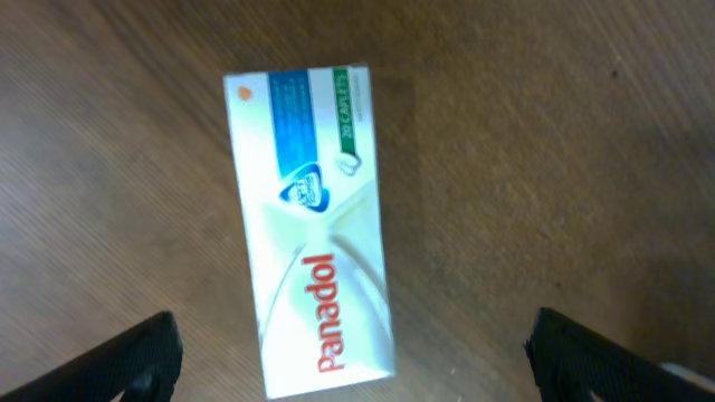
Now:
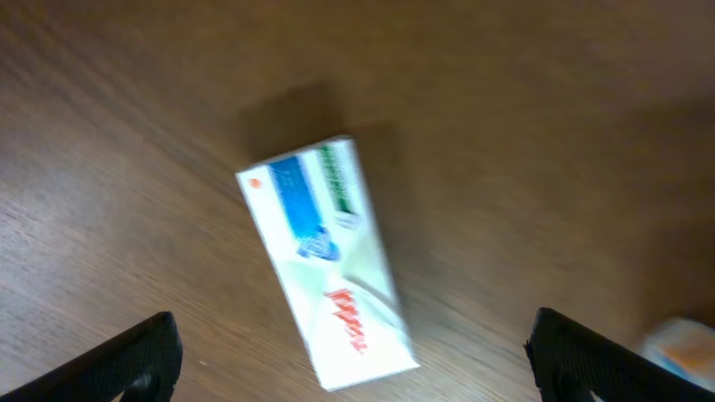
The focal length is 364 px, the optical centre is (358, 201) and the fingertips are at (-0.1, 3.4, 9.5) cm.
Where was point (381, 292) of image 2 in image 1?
[372, 265]
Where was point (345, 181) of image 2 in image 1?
[354, 116]
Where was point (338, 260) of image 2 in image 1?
[328, 213]
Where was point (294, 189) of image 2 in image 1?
[292, 111]
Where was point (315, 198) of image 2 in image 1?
[314, 128]
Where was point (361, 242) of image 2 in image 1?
[359, 195]
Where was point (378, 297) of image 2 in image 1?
[366, 272]
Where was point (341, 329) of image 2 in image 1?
[311, 310]
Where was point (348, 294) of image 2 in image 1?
[330, 262]
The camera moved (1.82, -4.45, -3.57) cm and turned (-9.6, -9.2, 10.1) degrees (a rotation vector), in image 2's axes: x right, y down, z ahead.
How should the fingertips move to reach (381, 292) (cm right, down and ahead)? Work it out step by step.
In image 1: (372, 265)
Lens distortion: small
Without the rotation = (372, 265) rotated by (9.6, 9.2, -10.1) degrees = (436, 196)
Parallax in y = 196 − 292 = -96 px
Pixels from centre = 196 − 201 = -5 px
Depth = (focal length × move down − pixels from centre × move ahead) / parallax = (364 × (-4.45) − (-5) × (-3.57)) / (-96) = (-1619.8 − 17.85) / (-96) = -1637.65 / (-96) = 17.1 cm
Right of the camera = (x − centre x) × depth / focal length = (381 − 358) × 17.1 / 364 = 1.1 cm
Down from the camera = (y − centre y) × depth / focal length = (292 − 201) × 17.1 / 364 = 4.3 cm
From the fingertips = (right, down, depth) − fingertips = (1.1, 4.3, 17.1) − (-0.1, 3.4, 9.5) = (1.2, 0.9, 7.6) cm
Between the fingers? no
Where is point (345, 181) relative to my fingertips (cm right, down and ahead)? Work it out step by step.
In image 1: (354, 116)
Lens distortion: small
Without the rotation = (354, 116) rotated by (9.6, 9.2, -10.1) degrees = (393, 44)
Parallax in y = 44 − 181 = -137 px
Pixels from centre = 44 − 201 = -157 px
Depth = (focal length × move down − pixels from centre × move ahead) / parallax = (364 × (-4.45) − (-157) × (-3.57)) / (-137) = (-1619.8 − 560.49) / (-137) = -2180.29 / (-137) = 15.9 cm
Right of the camera = (x − centre x) × depth / focal length = (345 − 358) × 15.9 / 364 = -0.6 cm
Down from the camera = (y − centre y) × depth / focal length = (181 − 201) × 15.9 / 364 = -0.9 cm
From the fingertips = (right, down, depth) − fingertips = (-0.6, -0.9, 15.9) − (-0.1, 3.4, 9.5) = (-0.5, -4.3, 6.4) cm
Between the fingers? no
